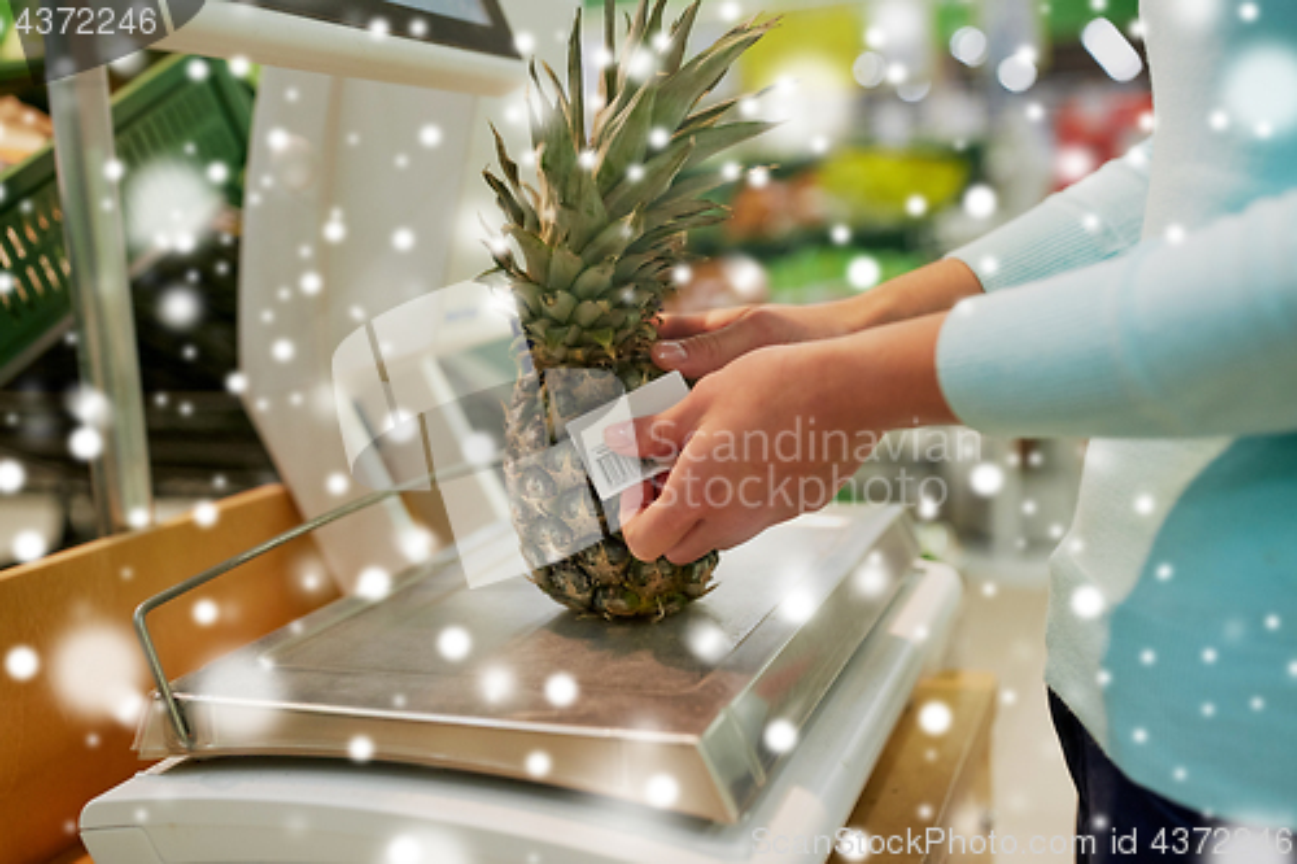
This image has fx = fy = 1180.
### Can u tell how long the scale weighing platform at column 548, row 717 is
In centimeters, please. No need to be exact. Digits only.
44

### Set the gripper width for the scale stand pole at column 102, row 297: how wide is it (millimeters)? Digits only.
33

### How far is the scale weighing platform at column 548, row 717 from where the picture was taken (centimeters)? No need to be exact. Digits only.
56

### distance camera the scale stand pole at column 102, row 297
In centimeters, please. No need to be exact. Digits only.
76

